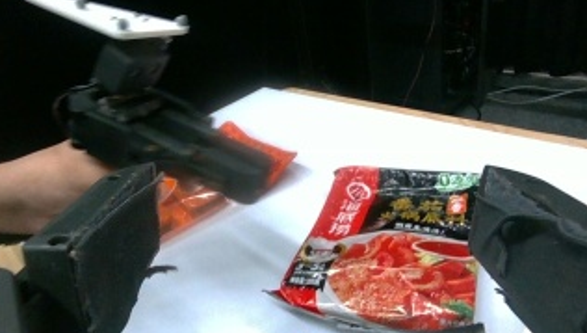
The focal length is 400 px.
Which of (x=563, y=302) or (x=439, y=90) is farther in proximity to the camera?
(x=439, y=90)

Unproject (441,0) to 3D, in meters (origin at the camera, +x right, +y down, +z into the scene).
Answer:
(0.552, -0.621, 1.543)

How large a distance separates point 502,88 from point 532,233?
2.267 meters

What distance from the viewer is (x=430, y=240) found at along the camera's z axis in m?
0.332

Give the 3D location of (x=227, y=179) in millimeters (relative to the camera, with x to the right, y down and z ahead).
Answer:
(-40, 8, 243)

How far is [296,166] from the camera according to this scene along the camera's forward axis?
0.528 metres

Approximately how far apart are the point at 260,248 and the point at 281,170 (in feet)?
0.409

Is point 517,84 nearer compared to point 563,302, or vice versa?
point 563,302

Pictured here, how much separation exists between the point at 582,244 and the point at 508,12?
2348mm

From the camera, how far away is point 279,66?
1.748 m

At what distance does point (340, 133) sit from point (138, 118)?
1.234 feet

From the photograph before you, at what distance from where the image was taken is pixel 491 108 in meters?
1.905

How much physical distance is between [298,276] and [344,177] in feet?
0.490

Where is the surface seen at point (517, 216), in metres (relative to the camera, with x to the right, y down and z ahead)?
(0.044, 0.010, 0.082)

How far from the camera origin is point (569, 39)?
76.89 inches

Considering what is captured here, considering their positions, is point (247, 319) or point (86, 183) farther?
point (247, 319)

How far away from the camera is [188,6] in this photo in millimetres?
1368

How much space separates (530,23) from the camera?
2.010 m

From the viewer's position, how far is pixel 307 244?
35.0 centimetres

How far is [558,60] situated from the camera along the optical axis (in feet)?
6.634

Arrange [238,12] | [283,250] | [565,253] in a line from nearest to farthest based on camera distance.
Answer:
[565,253]
[283,250]
[238,12]

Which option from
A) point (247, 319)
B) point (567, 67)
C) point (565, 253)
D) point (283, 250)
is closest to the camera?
point (565, 253)

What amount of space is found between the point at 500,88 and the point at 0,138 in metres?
2.130
